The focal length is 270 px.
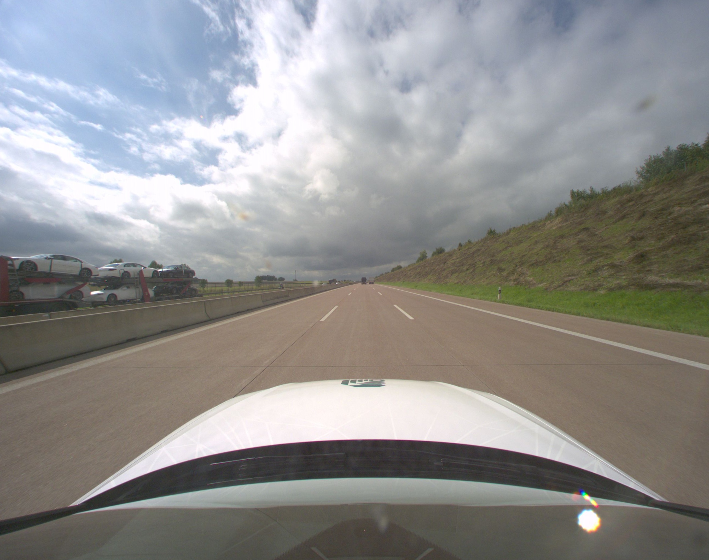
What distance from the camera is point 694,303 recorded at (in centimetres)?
1031

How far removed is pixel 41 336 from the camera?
5.24 meters

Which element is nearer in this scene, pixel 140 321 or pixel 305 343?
pixel 305 343

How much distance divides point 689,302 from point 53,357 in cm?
1983

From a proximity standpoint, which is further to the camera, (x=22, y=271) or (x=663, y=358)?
(x=22, y=271)

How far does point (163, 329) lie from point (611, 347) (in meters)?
11.8

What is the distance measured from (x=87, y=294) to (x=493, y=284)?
34.1 metres

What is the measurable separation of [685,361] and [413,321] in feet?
20.6

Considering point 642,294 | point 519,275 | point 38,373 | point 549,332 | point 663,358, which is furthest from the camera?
point 519,275

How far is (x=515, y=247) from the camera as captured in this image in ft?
118

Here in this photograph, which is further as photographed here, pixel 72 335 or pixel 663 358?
pixel 72 335

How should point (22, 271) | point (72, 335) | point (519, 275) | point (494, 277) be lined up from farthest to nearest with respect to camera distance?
point (494, 277) → point (519, 275) → point (22, 271) → point (72, 335)

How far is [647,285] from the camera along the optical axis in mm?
13002

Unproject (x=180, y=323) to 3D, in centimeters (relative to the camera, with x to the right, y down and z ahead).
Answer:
(-610, 151, 903)

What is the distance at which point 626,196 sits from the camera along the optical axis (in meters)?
25.6

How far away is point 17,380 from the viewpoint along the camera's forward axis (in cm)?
430

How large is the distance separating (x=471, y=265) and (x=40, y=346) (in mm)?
45300

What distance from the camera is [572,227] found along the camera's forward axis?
27896 millimetres

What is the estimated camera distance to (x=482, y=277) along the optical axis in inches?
1298

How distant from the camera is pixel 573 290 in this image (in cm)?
1674

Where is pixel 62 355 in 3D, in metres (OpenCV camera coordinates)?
(-6.10, 1.55, 5.44)

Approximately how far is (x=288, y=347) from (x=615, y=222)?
93.3ft

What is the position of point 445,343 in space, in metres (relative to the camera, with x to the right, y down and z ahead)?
(2.09, 1.54, 6.43)
